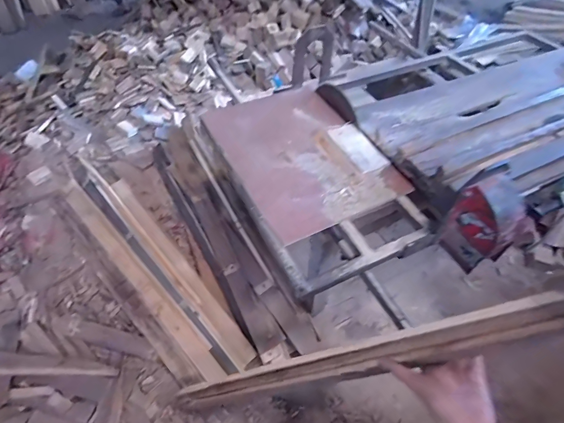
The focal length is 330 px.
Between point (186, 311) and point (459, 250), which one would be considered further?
point (186, 311)

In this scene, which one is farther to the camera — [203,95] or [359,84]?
[203,95]

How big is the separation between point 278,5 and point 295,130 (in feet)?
6.10

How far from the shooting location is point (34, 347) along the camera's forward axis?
1255mm

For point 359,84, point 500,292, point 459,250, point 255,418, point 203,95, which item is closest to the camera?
point 459,250

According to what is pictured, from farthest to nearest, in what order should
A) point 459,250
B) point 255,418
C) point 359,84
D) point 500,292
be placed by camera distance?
point 500,292, point 359,84, point 255,418, point 459,250

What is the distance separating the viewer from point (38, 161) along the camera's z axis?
162.4cm

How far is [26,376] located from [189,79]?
1670 mm

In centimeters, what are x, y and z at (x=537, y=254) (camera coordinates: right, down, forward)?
(115.6, 19.6, 151.2)

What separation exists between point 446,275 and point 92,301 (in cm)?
155.9

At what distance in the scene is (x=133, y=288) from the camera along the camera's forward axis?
1.38m

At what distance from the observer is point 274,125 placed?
1.07m

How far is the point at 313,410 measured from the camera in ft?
3.94

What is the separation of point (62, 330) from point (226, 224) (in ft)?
2.45

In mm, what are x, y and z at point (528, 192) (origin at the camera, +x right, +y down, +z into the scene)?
(679, -52, 921)

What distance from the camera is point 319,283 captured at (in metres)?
0.73

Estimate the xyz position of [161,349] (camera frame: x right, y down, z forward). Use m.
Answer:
(-0.452, 0.516, 1.250)

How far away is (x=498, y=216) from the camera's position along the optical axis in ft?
2.14

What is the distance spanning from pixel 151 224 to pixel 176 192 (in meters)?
0.21

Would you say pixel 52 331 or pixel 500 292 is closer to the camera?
pixel 52 331

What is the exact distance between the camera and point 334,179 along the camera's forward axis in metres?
0.91

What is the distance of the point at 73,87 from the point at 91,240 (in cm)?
123.2

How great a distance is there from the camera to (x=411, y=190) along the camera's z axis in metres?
0.89
